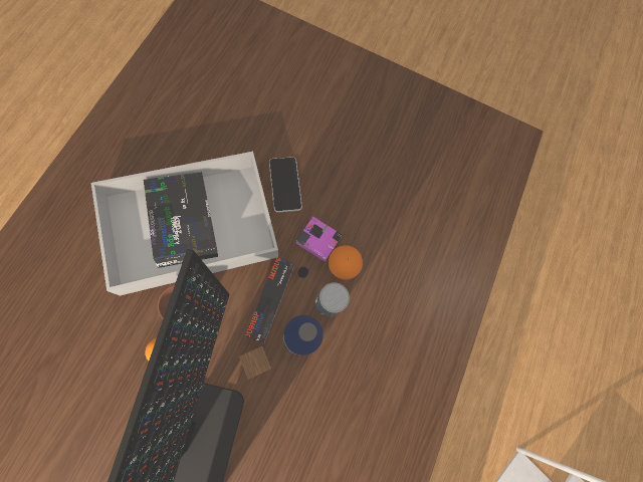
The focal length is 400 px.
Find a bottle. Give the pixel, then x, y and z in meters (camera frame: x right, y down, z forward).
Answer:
(303, 333), at (-0.029, 0.155, 0.664)

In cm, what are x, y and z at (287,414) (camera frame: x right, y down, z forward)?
(-7.6, 39.3, 90.6)

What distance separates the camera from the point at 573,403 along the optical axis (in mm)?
1616

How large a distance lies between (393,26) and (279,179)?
143.3 centimetres

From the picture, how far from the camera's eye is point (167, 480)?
0.664 m

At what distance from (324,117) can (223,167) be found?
320 mm

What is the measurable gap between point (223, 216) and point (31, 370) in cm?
53.7

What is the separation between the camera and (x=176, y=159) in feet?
3.419

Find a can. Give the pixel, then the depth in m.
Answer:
(332,299), 0.864 m

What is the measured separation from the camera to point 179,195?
3.092 ft

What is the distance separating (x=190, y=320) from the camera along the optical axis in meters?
0.543

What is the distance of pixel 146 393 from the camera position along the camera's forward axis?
429 millimetres

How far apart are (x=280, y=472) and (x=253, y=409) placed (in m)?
0.145

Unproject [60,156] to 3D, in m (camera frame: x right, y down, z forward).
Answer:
(-0.661, -0.215, 1.011)

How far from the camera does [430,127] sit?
3.774ft

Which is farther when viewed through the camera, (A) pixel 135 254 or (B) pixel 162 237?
(A) pixel 135 254

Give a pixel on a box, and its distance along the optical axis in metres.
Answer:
(318, 238), 0.997 metres

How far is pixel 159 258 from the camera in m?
0.871

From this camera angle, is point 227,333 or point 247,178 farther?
point 247,178

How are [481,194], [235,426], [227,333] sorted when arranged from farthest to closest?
[481,194] > [227,333] > [235,426]
